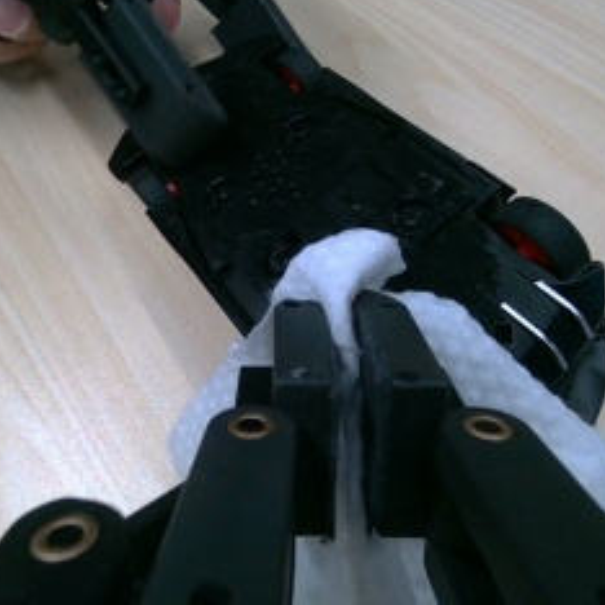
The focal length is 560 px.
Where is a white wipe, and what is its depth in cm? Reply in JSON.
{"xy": [358, 570], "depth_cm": 8.4}
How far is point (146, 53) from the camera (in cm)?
13.3
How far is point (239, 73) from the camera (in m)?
0.168
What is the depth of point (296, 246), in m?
0.139
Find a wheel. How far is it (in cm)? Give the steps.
Location: (539, 233)
Endpoints: (509, 204), (575, 270)
Apparent size = sqrt((575 - 509)**2 + (270 - 204)**2) = 93 px
Physical size ~ 1.7 cm
Depth = focal length * physical size / apparent size = 560 * 1.7 / 93 = 10.2 cm
